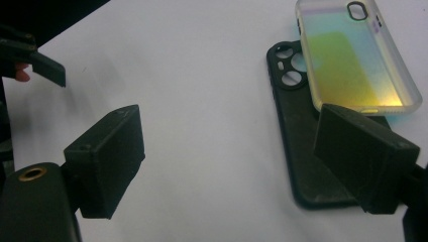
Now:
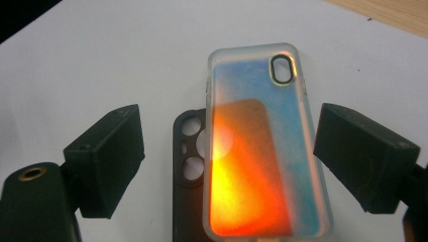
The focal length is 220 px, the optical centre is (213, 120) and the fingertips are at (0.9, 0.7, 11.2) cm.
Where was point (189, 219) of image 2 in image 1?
[294, 109]
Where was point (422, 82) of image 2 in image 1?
out of view
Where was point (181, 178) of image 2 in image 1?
[282, 84]
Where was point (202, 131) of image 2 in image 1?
[295, 54]
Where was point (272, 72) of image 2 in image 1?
[349, 13]
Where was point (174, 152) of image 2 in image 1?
[271, 70]
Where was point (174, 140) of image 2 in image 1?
[270, 62]
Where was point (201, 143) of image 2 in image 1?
[296, 62]
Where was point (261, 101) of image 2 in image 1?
[343, 32]
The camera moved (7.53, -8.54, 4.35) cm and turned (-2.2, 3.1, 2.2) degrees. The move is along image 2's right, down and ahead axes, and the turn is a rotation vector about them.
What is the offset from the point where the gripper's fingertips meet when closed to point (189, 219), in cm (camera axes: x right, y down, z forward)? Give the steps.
Same point in image 1: (294, 109)
Lens distortion: small
Without the rotation = (294, 109) rotated by (2.2, -3.1, -2.2) degrees = (280, 98)
Shift in y = 98 − 219 = -121 px
Pixels from centre = 98 − 120 = -22 px
Depth = (focal length × move down − pixels from centre × move ahead) ÷ shift = (220 × (-8.54) − (-22) × 4.35) ÷ (-121) = (-1878.8 − (-95.7)) ÷ (-121) = -1783.1 ÷ (-121) = 14.7 cm
Right of the camera = (x − centre x) × depth ÷ focal length = (189 − 213) × 14.7 ÷ 220 = -1.6 cm
Down from the camera = (y − centre y) × depth ÷ focal length = (219 − 120) × 14.7 ÷ 220 = 6.6 cm
From the fingertips = (right, down, depth) − fingertips = (-1.6, 6.6, 14.7) − (0.9, 0.7, 11.2) = (-2.5, 5.9, 3.5) cm
Between the fingers? no
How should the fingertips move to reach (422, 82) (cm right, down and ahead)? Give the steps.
Same point in image 1: out of view, so can't triangulate
Estimated depth ≈ 15.7 cm
Right of the camera = (x − centre x) × depth ÷ focal length = (422 − 213) × 15.7 ÷ 220 = 14.9 cm
Down from the camera = (y − centre y) × depth ÷ focal length = (82 − 120) × 15.7 ÷ 220 = -2.7 cm
From the fingertips = (right, down, depth) − fingertips = (14.9, -2.7, 15.7) − (0.9, 0.7, 11.2) = (14.0, -3.4, 4.5) cm
Between the fingers? no
